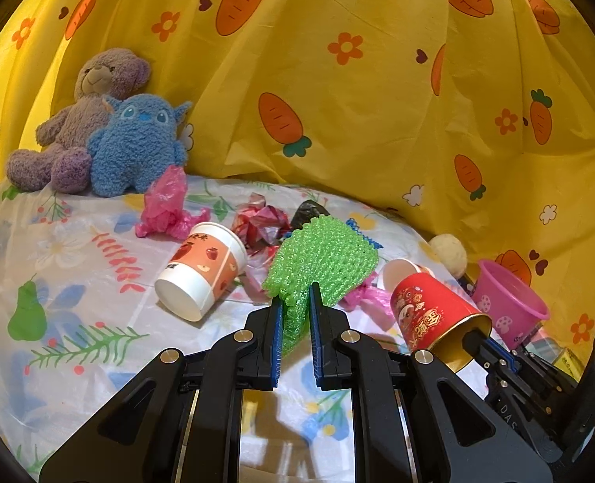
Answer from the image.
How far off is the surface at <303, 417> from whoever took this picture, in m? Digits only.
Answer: 0.158
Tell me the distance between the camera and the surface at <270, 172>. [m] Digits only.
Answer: 0.532
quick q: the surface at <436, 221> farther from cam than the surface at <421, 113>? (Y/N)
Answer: Y
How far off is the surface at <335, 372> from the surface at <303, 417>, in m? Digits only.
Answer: 0.141
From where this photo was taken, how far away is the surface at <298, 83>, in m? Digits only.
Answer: 0.437
